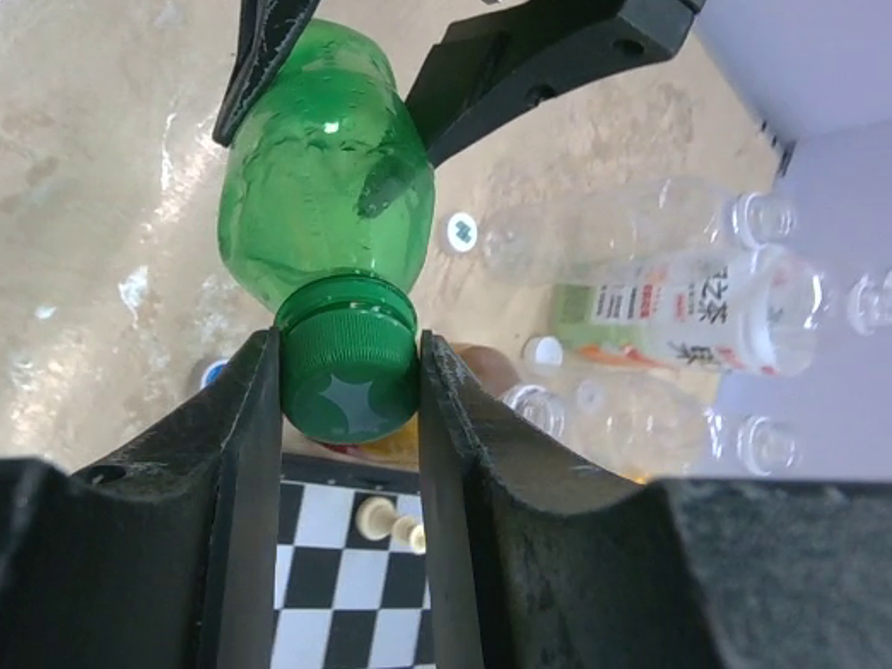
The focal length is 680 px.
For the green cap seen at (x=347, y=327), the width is 3 cm.
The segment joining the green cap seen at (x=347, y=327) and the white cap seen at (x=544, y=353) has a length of 43 cm.
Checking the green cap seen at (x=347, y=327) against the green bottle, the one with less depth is the green cap.
